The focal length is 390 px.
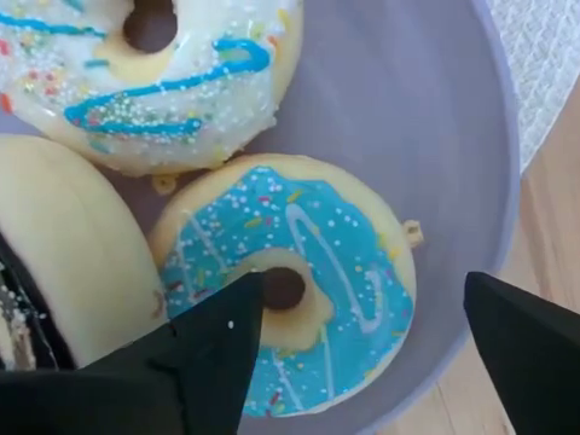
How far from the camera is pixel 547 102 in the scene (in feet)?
0.397

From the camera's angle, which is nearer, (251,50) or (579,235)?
(251,50)

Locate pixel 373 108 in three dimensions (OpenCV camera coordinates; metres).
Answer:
(0.026, -0.034, 0.120)

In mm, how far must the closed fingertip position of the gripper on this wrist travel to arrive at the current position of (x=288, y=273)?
22

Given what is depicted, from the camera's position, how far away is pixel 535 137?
124mm

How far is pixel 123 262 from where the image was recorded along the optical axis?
8.9 cm

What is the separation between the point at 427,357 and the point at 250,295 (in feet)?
0.232

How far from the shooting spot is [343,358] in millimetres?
111

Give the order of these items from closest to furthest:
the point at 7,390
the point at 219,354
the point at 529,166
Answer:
the point at 7,390, the point at 219,354, the point at 529,166

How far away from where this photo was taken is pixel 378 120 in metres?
0.120

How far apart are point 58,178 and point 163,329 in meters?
0.041

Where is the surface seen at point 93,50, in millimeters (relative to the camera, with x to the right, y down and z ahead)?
(-47, -40, 99)

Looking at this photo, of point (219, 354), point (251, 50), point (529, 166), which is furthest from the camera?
point (529, 166)

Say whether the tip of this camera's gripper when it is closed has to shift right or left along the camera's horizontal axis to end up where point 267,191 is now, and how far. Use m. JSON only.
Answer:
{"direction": "left", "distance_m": 0.026}

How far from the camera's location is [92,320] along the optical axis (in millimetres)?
83

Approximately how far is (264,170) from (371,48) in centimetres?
5.0

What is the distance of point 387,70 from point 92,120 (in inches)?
3.19

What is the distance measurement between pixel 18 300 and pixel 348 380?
0.271 feet

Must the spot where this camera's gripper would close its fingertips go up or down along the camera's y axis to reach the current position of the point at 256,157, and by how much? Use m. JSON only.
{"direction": "up", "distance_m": 0.035}

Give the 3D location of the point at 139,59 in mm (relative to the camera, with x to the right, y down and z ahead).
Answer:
(-37, -39, 101)

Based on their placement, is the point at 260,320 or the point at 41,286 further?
the point at 260,320

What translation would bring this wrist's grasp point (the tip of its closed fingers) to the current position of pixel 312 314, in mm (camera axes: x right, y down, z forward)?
(-14, 8, 4)

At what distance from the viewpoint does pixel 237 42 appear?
9.6 centimetres

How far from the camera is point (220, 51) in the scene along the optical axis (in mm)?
97

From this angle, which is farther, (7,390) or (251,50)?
(251,50)

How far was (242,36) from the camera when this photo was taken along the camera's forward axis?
0.096 m
